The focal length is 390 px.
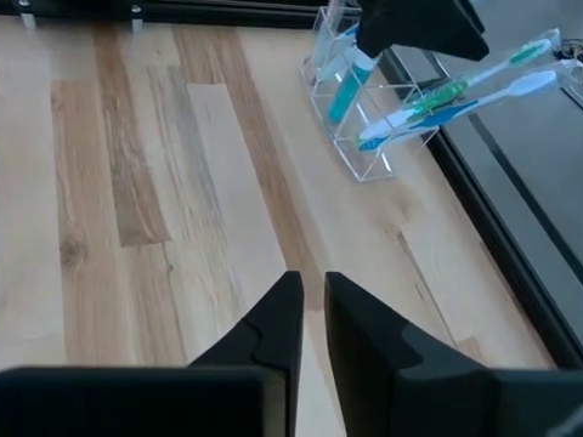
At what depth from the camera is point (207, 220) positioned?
34.5cm

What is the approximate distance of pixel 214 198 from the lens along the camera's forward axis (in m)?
0.359

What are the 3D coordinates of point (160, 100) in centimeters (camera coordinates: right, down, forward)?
(-13.5, -12.2, 40.0)

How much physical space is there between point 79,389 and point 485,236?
45.6 cm

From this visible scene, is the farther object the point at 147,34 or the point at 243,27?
the point at 243,27

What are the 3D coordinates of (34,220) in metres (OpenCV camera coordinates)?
(-0.201, 0.001, 0.299)

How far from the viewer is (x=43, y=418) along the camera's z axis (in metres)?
0.035

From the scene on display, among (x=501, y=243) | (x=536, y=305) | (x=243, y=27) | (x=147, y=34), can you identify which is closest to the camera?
(x=536, y=305)

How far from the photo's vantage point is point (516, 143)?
2199mm

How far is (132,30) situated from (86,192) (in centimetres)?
22.4

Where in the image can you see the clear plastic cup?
[355,109]

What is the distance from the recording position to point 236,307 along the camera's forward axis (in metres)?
0.312

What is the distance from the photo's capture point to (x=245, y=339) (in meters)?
0.067

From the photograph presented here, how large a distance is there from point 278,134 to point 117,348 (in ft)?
0.858

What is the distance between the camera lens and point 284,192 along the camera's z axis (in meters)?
0.386

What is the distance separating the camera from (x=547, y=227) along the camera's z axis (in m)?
1.902

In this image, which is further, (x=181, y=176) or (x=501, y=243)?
(x=501, y=243)

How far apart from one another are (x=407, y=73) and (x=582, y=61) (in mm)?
3340
